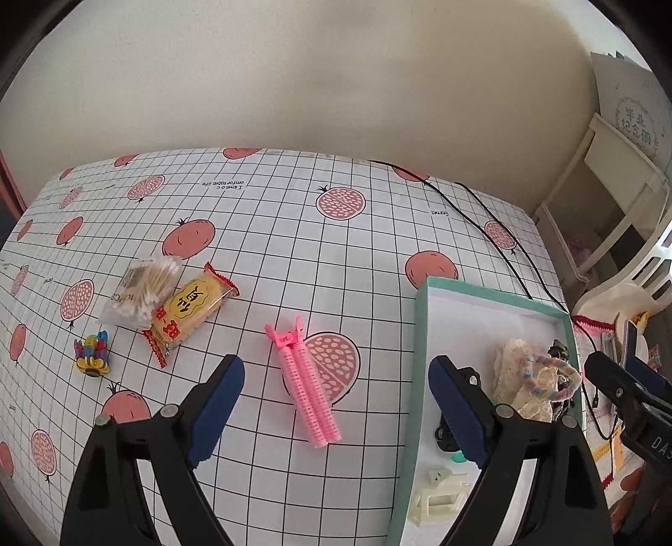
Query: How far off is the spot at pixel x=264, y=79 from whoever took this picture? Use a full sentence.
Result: Seen from the camera, the spot at pixel x=264, y=79 lies at a depth of 32.5 cm.
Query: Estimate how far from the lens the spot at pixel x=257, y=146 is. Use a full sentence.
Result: The depth of the spot at pixel x=257, y=146 is 44.5 cm.
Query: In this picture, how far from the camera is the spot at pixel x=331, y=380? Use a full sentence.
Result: The spot at pixel x=331, y=380 appears at a camera distance of 20.8 cm.
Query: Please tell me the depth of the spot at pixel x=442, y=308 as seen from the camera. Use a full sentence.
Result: The estimated depth of the spot at pixel x=442, y=308 from the camera is 25.2 cm.
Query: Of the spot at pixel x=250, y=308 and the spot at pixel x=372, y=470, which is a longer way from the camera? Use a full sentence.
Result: Between the spot at pixel x=250, y=308 and the spot at pixel x=372, y=470, the greater distance from the camera belongs to the spot at pixel x=250, y=308.
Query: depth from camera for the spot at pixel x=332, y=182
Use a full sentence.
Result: The spot at pixel x=332, y=182 is at a depth of 34.6 cm.
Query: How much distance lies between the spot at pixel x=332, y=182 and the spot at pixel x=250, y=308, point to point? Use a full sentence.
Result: Measured in 3D, the distance from the spot at pixel x=332, y=182 to the spot at pixel x=250, y=308 is 21.8 cm.
